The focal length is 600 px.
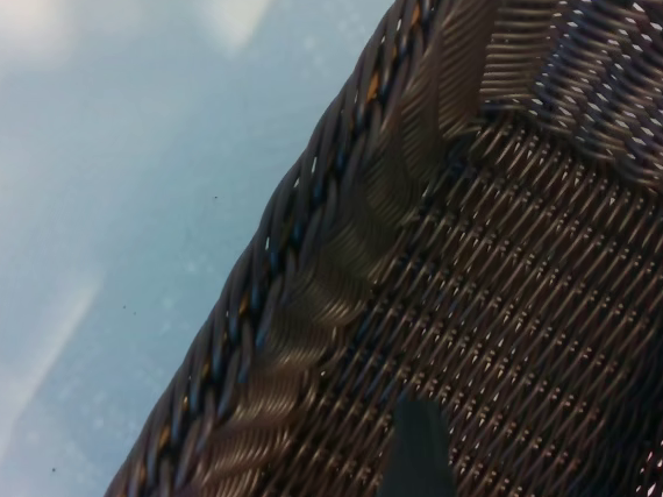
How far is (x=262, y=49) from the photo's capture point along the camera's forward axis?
0.230 m

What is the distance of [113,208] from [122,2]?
0.260ft

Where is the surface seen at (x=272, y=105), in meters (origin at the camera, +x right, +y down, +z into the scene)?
(-0.023, -0.055, 0.230)

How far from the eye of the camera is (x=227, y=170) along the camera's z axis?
229mm

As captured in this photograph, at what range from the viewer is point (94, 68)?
0.230 meters

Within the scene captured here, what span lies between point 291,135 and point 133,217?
0.221ft

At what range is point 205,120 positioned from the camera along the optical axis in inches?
9.05

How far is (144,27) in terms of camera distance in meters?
0.231

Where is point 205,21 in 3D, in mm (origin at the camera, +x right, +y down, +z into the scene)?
(-49, -87, 231)

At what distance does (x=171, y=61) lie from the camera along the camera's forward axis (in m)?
0.231

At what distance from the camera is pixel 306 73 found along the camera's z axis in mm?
231

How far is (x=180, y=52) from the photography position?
0.231 meters

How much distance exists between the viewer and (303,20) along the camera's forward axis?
0.230 metres

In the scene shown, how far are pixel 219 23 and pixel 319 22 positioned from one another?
38 millimetres

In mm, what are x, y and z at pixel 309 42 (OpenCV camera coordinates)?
(-8, -79, 230)
